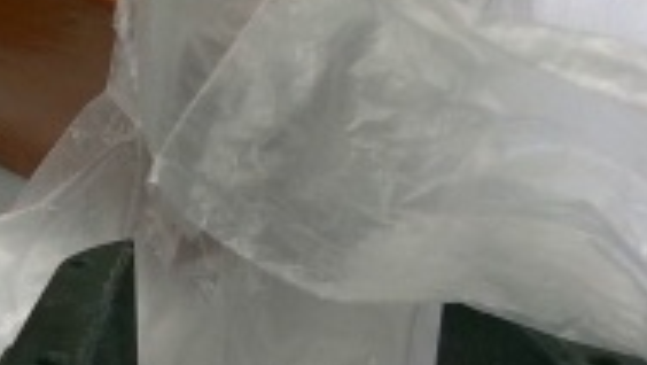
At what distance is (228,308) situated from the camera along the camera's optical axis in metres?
0.107

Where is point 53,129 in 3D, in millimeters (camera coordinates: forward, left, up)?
(123, 46, 9)

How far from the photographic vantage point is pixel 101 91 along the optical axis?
113 mm

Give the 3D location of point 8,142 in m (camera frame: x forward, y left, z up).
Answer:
(0.135, 0.059, 0.008)

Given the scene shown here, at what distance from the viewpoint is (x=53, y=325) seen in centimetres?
6.9

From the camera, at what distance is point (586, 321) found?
85 millimetres

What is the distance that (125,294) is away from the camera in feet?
0.269

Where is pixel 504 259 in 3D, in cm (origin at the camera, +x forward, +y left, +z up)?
(9.3, -2.1, -1.0)

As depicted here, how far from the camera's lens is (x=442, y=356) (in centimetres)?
9.6

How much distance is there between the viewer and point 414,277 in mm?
93

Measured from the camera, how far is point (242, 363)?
0.331ft

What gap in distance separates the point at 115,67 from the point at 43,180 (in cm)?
2.7

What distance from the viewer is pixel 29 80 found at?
0.389 ft
